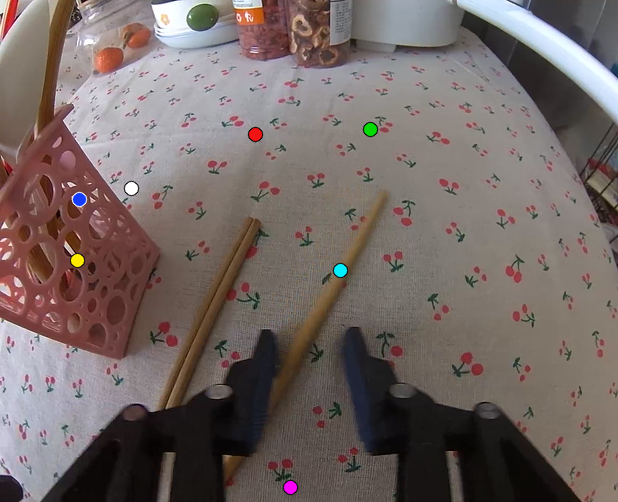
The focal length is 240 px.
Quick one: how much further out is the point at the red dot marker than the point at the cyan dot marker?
4 centimeters.
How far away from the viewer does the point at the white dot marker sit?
Depth: 17 centimeters.
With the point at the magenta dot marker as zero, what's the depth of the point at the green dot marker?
About 9 centimeters further away.
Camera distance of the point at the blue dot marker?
It's roughly 8 centimeters from the lens.
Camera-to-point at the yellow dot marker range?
Looks like 9 centimeters.
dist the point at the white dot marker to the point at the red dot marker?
About 10 centimeters apart.
